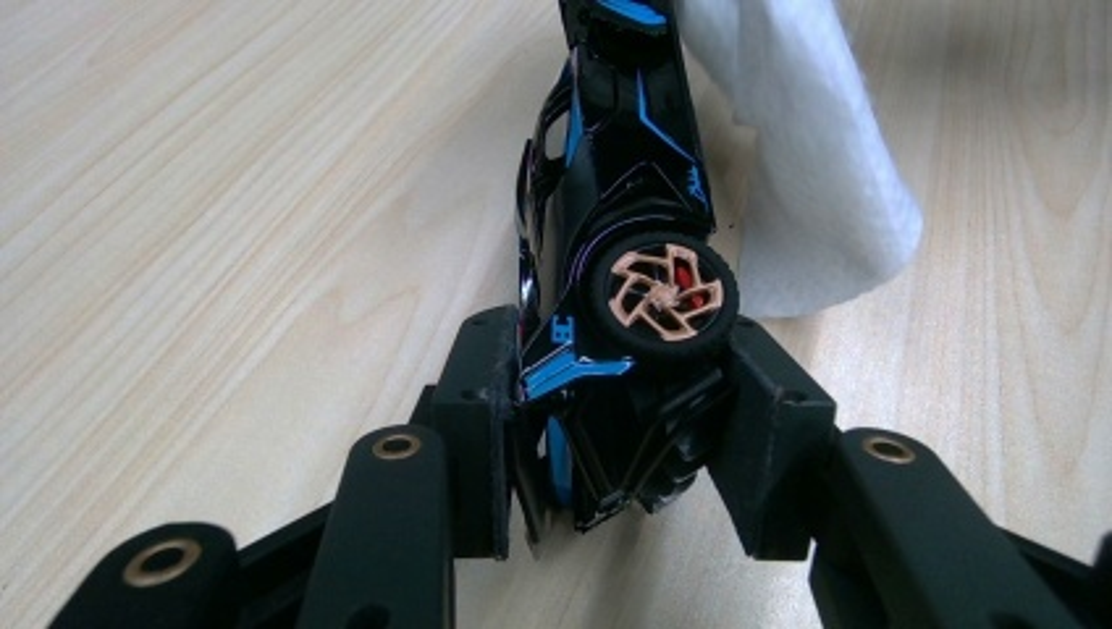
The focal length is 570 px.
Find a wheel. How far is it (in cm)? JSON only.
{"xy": [662, 286], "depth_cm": 7.2}
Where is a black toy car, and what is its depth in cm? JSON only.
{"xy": [628, 281], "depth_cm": 7.2}
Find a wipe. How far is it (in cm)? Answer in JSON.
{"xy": [832, 218], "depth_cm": 13.2}
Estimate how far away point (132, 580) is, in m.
0.052
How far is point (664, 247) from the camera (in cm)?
7.3
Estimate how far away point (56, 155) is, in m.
0.204
